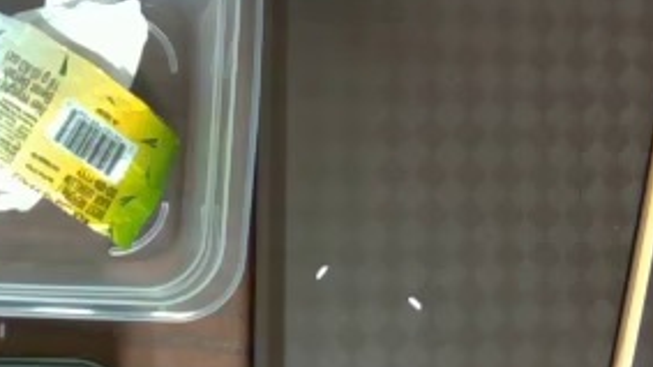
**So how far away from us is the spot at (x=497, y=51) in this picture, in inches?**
Maybe 13.8 inches.

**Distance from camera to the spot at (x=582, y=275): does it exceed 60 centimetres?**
No.

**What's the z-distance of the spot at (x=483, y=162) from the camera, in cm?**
Estimated at 34.5 centimetres.

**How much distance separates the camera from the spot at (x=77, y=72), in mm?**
It's 268 millimetres away.

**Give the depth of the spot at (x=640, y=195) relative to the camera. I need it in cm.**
36.5 centimetres from the camera.

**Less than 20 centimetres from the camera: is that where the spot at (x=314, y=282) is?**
No.

